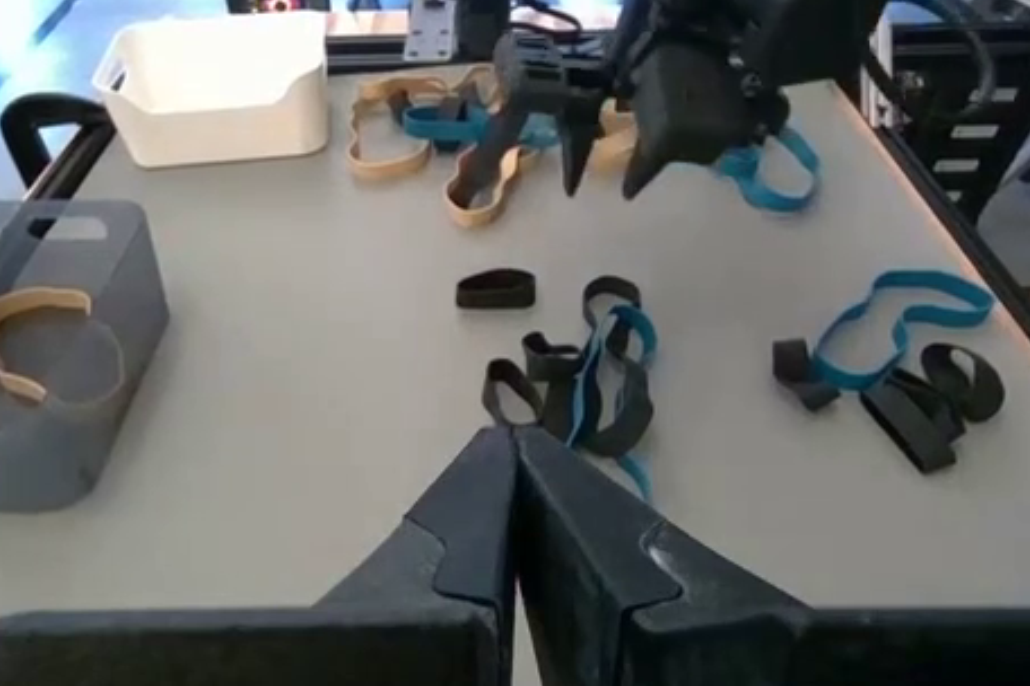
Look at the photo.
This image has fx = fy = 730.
Query: what is distance of the dark grey basket at x=1, y=454 to the camera
Use centimeters. A rough figure will do. Answer in a sentence.
Result: The estimated depth of the dark grey basket at x=1, y=454 from the camera is 36 cm.
Query: what is distance of the white basket at x=206, y=82 to the camera
Use centimeters. A rough figure will do. Answer in a sentence.
Result: The estimated depth of the white basket at x=206, y=82 from the camera is 74 cm.
Query: How wide is the white basket at x=206, y=82, so I know how far to open the claw? Use centimeters. A rough figure will do. Answer in a sentence.
Result: The estimated width of the white basket at x=206, y=82 is 18 cm.
